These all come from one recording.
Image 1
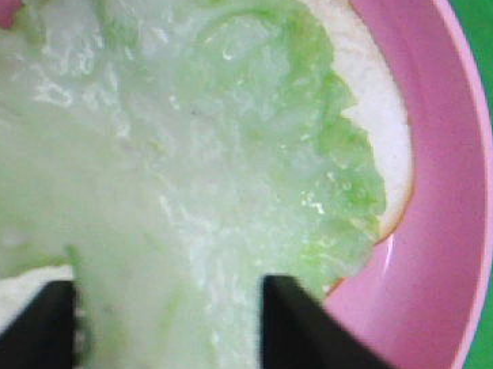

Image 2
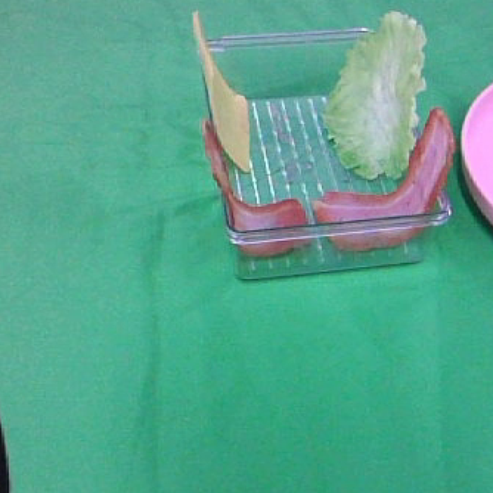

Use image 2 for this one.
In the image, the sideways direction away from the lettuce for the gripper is left.
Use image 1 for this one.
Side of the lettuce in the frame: left.
